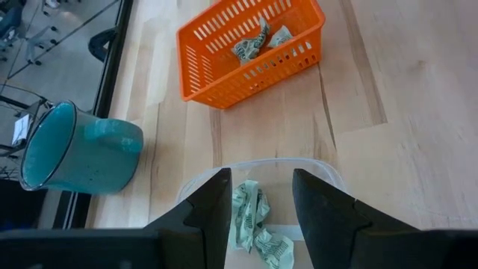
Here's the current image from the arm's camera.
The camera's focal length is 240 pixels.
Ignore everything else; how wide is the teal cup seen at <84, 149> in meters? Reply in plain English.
The teal cup seen at <84, 149> is approximately 0.092 m in width.
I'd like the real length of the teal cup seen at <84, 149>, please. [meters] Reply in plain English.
Along its longest axis, the teal cup seen at <84, 149> measures 0.135 m.
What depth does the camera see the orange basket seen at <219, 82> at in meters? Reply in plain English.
The range from the camera to the orange basket seen at <219, 82> is 0.232 m.
